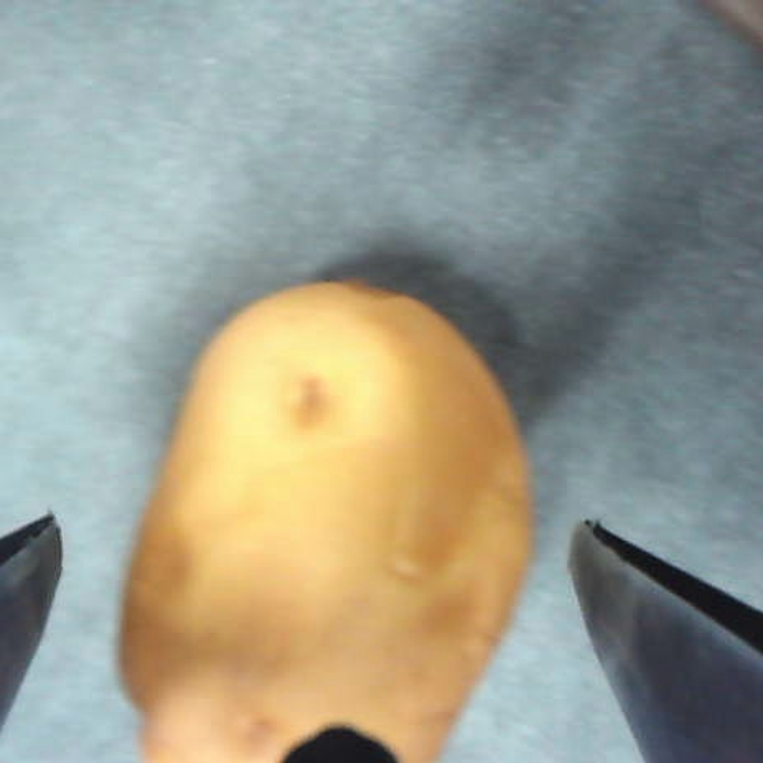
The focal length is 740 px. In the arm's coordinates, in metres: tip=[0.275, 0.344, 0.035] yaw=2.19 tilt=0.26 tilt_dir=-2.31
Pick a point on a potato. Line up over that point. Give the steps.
Potato: at (325, 528)
Going straight down, the gripper lands at: (328, 536)
Offset right in the picture ≈ 0.001 m
Offset up in the picture ≈ 0.012 m
Picture right, in the arm's axes = (cos(yaw), sin(yaw)) = (cos(2.19), sin(2.19)) = (-0.580, 0.814)
Picture up, in the arm's axes = (-sin(yaw), cos(yaw)) = (-0.814, -0.580)
Move = offset right × picture right + offset up × picture up = 0.001 × (-0.580, 0.814) + 0.012 × (-0.814, -0.580) = (-0.010, -0.006) m
Goal = tip + move = (0.275, 0.344) + (-0.010, -0.006) = (0.265, 0.338) m
Length of the move = √((-0.010)² + (-0.006)²) = 0.012 m
Lined up already (within 0.02 m)? 0.012 < 0.02, so yes
